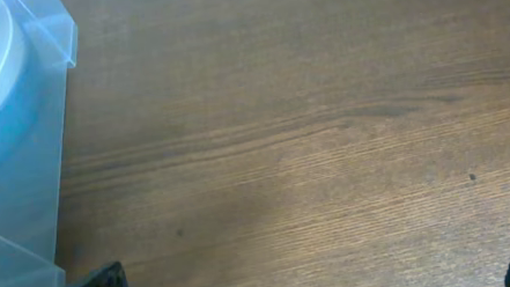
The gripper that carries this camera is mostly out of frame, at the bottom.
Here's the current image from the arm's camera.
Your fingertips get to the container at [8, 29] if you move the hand 23cm to the left, 4cm up and 22cm forward.
